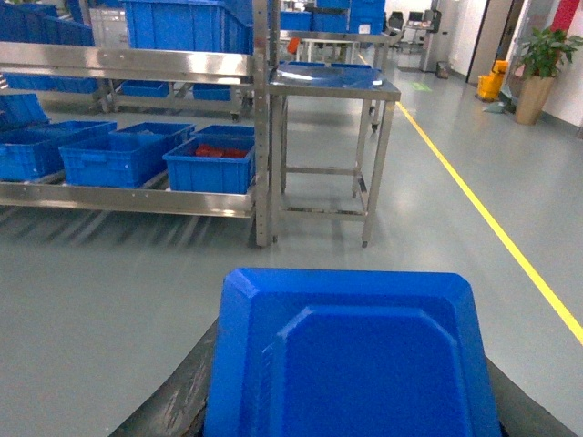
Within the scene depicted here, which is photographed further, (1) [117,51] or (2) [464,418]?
(1) [117,51]

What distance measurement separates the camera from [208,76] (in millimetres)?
1304

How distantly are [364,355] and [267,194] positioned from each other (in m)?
1.694

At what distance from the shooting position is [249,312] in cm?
6.5

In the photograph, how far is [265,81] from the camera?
1.441 m

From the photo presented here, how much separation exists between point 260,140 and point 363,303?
154.8cm

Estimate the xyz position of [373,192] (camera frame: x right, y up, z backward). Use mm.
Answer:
(352, 169, -1767)

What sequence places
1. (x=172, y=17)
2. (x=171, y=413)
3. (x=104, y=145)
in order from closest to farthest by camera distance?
(x=171, y=413) < (x=172, y=17) < (x=104, y=145)

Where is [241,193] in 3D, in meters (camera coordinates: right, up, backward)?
(-0.250, 0.148, -1.595)

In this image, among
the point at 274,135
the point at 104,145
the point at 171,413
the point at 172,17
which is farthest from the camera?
the point at 104,145

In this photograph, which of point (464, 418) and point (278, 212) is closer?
point (464, 418)

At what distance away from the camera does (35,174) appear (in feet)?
5.403

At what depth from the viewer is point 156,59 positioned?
127.9 centimetres

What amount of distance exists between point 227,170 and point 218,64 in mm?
428

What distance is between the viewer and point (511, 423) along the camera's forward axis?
63mm

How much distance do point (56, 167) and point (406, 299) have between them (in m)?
2.098

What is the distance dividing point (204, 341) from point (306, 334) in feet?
0.070

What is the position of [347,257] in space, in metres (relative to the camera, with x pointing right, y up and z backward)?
(0.242, -0.150, -1.862)

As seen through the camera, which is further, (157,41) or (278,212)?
(278,212)

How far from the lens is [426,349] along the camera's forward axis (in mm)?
65

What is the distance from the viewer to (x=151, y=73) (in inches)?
51.24

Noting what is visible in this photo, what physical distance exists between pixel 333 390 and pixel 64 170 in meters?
2.053

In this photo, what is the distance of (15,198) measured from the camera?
1583mm
